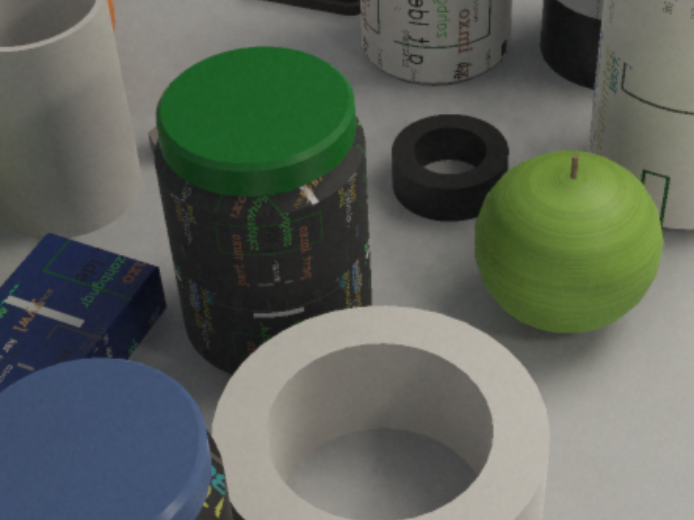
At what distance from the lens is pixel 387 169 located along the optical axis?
0.622 meters

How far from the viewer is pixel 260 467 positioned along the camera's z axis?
444 millimetres

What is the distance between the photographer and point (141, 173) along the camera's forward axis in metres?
0.628

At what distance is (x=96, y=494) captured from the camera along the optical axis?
0.361 m

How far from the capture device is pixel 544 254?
502 millimetres

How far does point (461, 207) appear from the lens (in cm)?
58.9

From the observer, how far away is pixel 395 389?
497 mm

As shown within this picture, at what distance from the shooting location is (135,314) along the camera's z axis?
539 millimetres

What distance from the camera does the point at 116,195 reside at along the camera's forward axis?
23.56 inches
